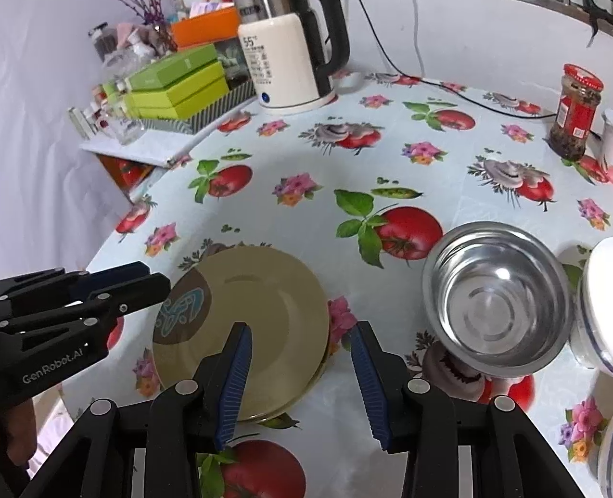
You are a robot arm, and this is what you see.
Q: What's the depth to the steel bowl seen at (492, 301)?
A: 8.4 inches.
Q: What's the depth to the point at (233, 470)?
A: 6.9 inches.
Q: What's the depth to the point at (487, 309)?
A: 8.3 inches.
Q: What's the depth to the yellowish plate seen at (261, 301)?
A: 9.4 inches.
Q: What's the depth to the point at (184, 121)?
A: 20.1 inches.
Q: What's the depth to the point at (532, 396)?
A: 6.1 inches.
